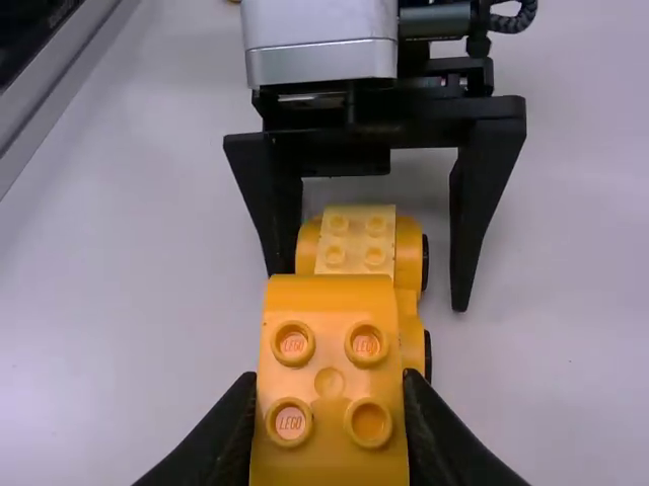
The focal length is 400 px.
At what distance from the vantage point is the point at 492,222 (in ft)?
0.681

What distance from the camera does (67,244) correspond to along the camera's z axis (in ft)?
0.783

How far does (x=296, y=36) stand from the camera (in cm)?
10.6

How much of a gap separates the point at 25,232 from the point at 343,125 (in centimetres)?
21.9

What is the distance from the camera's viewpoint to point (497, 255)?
0.196 meters

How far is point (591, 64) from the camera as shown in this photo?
273 mm

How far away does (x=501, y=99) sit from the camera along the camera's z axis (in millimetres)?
146

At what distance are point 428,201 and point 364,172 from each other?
0.146 feet

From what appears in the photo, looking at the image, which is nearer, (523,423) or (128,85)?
(523,423)

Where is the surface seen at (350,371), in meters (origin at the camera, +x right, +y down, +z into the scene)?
(0.005, 0.027, 0.085)

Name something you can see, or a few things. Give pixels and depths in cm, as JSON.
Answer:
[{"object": "yellow block", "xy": [329, 381], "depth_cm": 8.5}]

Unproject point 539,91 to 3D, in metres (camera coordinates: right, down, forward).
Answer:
(0.143, -0.104, 0.263)

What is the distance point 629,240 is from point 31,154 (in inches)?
15.22

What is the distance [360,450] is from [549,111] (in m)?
0.253

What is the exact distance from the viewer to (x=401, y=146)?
0.175m

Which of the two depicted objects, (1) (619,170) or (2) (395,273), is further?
(1) (619,170)

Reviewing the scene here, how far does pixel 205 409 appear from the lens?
0.563 feet

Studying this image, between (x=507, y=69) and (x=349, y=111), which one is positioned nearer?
(x=349, y=111)
